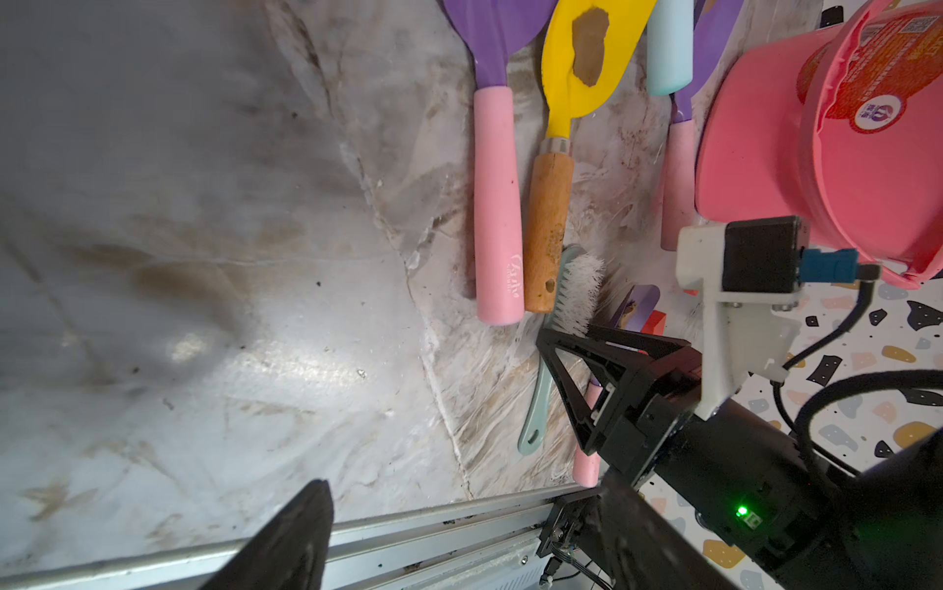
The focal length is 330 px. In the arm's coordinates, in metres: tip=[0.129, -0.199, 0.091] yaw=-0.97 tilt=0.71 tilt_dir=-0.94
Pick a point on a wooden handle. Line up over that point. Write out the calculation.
Wooden handle: at (548, 230)
Going straight down, the gripper lands at: (349, 363)
Offset right in the image ≈ 0.108 m
Offset up in the image ≈ 0.044 m
Image right, in the arm's axes = (cos(yaw), sin(yaw)) = (cos(-0.97), sin(-0.97)) = (0.565, -0.825)
Image up, in the arm's axes = (-sin(yaw), cos(yaw)) = (0.825, 0.565)
Move = offset right × image right + offset up × image up = 0.108 × (0.565, -0.825) + 0.044 × (0.825, 0.565) = (0.097, -0.064) m
Target = tip + move = (0.129, -0.199) + (0.097, -0.064) = (0.226, -0.263) m
Distance to move = √(0.097² + (-0.064)²) = 0.116 m
Lined up already (within 0.02 m)? 0.116 ≥ 0.02, so no
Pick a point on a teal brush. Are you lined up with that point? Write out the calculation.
Teal brush: at (578, 291)
Going straight down, the gripper lands at: (349, 363)
Offset right in the image ≈ 0.169 m
Offset up in the image ≈ -0.012 m (measured in the arm's xy plane; from this camera angle, the point appears above the landing spot)
Image right, in the arm's axes = (cos(yaw), sin(yaw)) = (cos(-0.97), sin(-0.97)) = (0.565, -0.825)
Image up, in the arm's axes = (-sin(yaw), cos(yaw)) = (0.825, 0.565)
Move = offset right × image right + offset up × image up = 0.169 × (0.565, -0.825) + (-0.012) × (0.825, 0.565) = (0.086, -0.146) m
Target = tip + move = (0.129, -0.199) + (0.086, -0.146) = (0.215, -0.345) m
Distance to move = √(0.086² + (-0.146)²) = 0.169 m
Lined up (within 0.02 m)? 0.169 ≥ 0.02, so no
